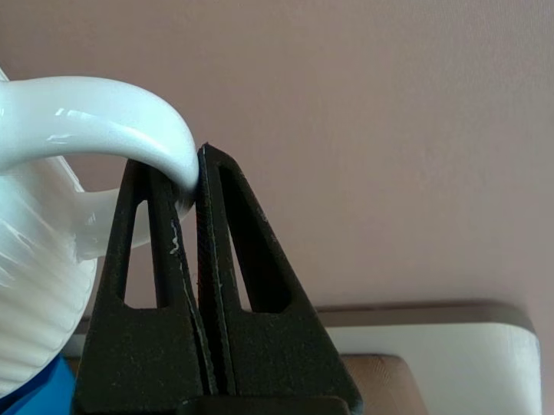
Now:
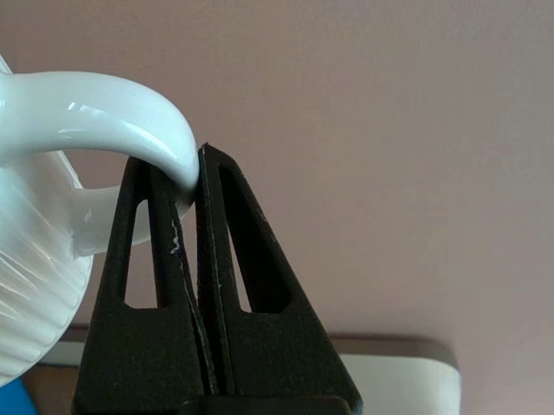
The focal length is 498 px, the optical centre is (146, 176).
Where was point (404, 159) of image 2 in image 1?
[446, 109]
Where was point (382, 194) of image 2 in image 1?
[426, 149]
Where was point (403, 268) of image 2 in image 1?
[459, 228]
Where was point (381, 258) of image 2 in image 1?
[433, 220]
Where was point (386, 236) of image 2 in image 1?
[435, 195]
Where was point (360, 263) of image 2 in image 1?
[410, 227]
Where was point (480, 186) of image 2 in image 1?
[538, 127]
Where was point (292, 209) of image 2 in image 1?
[328, 177]
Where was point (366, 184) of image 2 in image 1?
[406, 141]
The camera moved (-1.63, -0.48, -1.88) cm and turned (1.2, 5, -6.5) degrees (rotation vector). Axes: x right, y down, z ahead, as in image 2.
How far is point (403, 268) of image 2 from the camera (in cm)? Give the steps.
Match in image 1: (459, 228)
Lens distortion: small
With the camera's turn undone = (459, 228) rotated by (-1.2, -5, 6.5) degrees = (394, 267)
Shift in x = 394 - 403 = -9 px, too small to triangulate
Depth by eye ≈ 45.4 cm
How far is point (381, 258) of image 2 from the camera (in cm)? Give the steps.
Match in image 1: (433, 220)
Lens distortion: small
With the camera's turn undone = (433, 220) rotated by (-1.2, -5, 6.5) degrees = (372, 257)
Shift in x = 372 - 381 = -9 px, too small to triangulate
Depth by eye ≈ 45.0 cm
